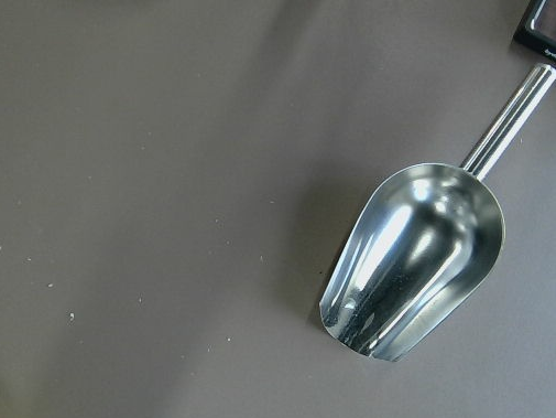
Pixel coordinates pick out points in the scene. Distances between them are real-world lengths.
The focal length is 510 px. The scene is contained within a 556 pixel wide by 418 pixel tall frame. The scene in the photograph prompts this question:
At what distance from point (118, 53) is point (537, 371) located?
0.399 m

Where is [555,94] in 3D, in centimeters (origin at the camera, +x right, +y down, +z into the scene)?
(22.4, -9.2, 41.1)

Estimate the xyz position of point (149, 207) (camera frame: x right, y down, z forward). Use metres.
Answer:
(-0.096, -0.001, 0.378)

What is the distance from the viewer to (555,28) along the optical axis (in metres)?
0.413

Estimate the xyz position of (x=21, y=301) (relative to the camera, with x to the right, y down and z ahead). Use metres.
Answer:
(-0.184, 0.066, 0.364)

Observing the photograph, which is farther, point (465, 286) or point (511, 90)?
point (511, 90)

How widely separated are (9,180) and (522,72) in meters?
0.406

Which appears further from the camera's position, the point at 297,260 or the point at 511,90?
the point at 511,90

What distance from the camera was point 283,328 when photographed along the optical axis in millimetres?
373

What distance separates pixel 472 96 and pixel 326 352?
9.09 inches

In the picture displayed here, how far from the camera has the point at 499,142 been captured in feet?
1.155

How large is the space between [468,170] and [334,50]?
5.55 inches

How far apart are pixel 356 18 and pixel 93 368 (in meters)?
0.333

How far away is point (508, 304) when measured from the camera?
1.267ft

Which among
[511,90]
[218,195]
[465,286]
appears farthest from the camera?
[511,90]

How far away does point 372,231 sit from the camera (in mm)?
360

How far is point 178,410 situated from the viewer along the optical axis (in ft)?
1.183

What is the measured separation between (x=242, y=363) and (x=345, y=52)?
0.824ft

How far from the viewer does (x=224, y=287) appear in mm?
374

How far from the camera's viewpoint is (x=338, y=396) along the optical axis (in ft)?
1.210

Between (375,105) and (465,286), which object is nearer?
(465,286)

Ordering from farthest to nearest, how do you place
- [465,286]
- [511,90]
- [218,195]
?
1. [511,90]
2. [218,195]
3. [465,286]

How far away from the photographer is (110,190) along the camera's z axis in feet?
1.241
